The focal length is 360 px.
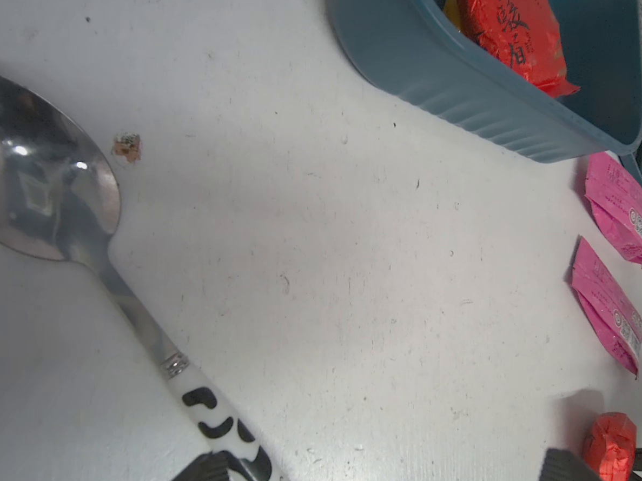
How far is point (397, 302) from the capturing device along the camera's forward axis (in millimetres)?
201

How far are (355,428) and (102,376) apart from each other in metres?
0.11

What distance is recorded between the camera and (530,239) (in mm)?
279

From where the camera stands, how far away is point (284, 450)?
0.16 metres

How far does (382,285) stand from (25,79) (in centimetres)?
16.5

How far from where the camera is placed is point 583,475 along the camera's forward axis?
70 millimetres

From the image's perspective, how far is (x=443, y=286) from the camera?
22.2 cm

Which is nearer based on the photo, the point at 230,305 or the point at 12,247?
the point at 12,247

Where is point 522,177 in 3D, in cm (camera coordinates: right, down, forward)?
(16.2, -4.7, 27.9)

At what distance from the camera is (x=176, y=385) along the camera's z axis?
5.37 inches

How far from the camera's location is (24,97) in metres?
0.11

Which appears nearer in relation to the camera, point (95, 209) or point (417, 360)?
point (95, 209)

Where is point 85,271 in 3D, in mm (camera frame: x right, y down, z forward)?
(-80, 10, 132)

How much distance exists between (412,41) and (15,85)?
14.3cm

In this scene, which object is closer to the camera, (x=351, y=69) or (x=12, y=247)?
(x=12, y=247)

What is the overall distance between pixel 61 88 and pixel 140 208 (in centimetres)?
4.5

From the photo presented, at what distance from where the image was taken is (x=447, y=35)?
0.15 m

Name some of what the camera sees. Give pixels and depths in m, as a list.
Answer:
- spoon (24, 166): 0.111 m
